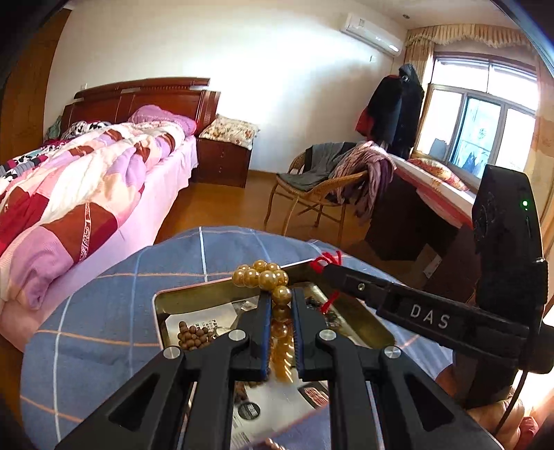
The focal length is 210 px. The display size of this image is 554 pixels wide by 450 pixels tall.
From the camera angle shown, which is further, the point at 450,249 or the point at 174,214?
the point at 174,214

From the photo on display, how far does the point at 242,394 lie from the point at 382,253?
5.265 feet

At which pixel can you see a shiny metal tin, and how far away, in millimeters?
(194,301), 200 millimeters

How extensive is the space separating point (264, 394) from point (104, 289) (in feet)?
0.684

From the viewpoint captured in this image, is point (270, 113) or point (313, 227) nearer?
point (313, 227)

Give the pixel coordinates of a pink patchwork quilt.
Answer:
[80, 187]

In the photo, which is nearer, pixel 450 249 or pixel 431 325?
pixel 431 325

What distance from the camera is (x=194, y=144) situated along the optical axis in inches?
65.31

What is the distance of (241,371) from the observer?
60 mm

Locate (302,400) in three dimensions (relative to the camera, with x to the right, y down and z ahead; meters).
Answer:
(0.021, 0.146, 0.151)

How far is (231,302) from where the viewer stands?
233 mm

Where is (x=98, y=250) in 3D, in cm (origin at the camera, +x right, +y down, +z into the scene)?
(-47.6, 3.1, 41.0)

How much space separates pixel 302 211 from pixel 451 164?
1.787m

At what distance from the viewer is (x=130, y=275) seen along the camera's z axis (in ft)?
0.691

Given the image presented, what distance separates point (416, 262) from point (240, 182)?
183.1 centimetres

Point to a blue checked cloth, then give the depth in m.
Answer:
(104, 312), 0.161 m

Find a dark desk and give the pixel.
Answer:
[416, 222]

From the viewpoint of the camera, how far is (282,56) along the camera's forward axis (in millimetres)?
1658

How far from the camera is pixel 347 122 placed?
2.222m

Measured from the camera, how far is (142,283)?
0.689 feet

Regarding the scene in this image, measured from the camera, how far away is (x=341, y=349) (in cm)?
6.6
